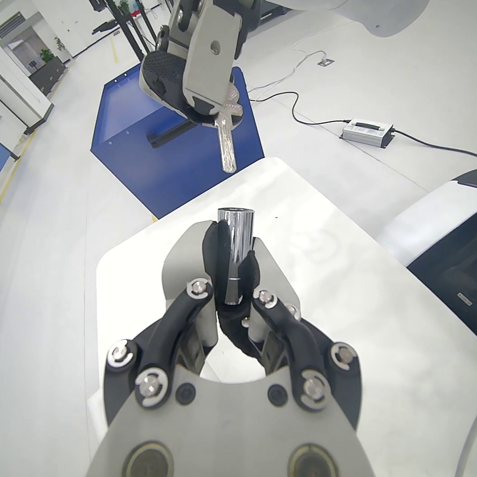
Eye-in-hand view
(1) Where is the silver key located with respect to the camera? Answer as x, y, z in millimeters, with axes x forward, y left, z up.
Solution: (117, 6, 66)
